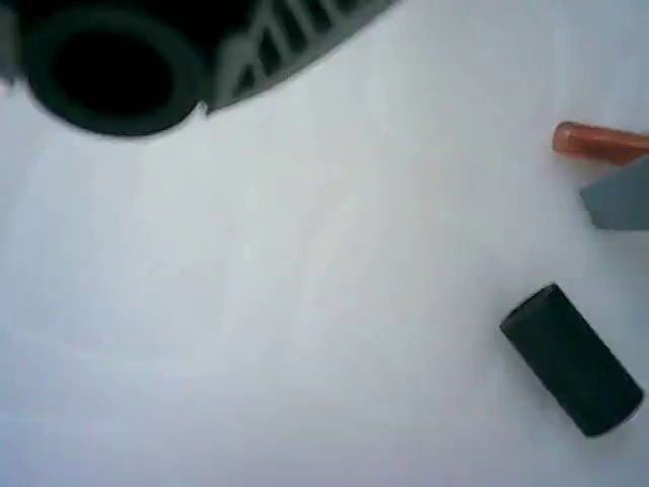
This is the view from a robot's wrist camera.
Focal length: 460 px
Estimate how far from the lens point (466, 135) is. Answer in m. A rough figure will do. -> 0.24 m
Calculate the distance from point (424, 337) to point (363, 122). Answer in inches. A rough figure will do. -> 5 in
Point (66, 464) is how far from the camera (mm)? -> 285 mm
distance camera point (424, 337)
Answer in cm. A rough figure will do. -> 26 cm
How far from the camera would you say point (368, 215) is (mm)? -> 248 mm
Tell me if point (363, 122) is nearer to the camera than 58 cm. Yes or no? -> Yes
